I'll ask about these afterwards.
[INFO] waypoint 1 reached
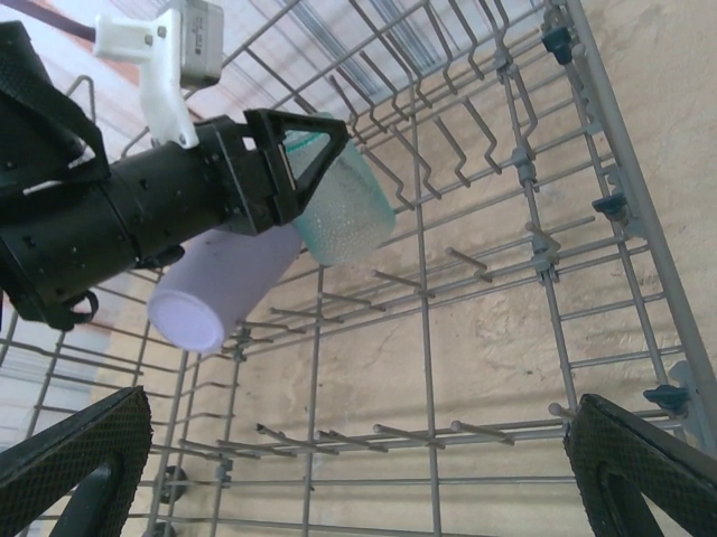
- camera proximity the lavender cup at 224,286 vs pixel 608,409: pixel 608,409
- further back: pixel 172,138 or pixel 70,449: pixel 172,138
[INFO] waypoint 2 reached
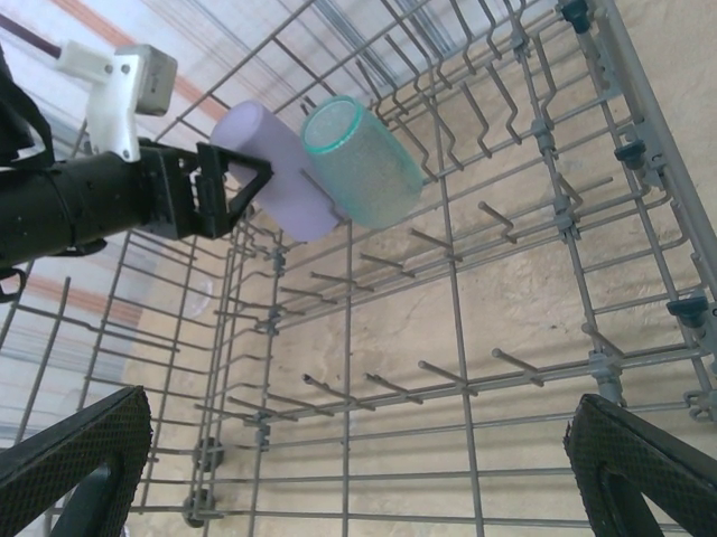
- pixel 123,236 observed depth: 85.4cm
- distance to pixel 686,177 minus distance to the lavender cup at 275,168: -23.8cm
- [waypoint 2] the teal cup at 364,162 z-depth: 33.8cm
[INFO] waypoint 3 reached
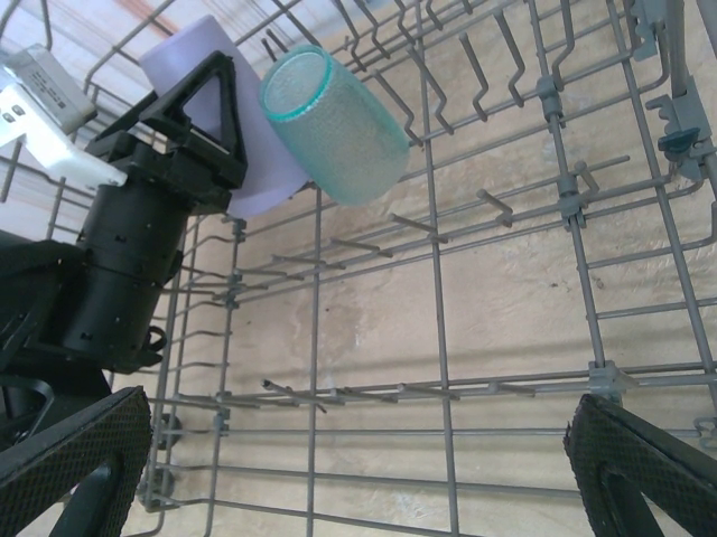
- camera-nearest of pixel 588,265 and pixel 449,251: pixel 588,265
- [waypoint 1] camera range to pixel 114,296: 83.0cm
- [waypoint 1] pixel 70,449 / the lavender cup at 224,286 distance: 24.6cm
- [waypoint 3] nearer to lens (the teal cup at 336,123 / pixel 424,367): the teal cup at 336,123
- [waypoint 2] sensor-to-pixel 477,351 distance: 34.5cm
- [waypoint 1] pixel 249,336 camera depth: 48.8cm
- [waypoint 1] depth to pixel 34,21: 54.8cm
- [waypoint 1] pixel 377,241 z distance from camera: 36.0cm
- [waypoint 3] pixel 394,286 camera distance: 35.9cm
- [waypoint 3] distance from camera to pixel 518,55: 35.0cm
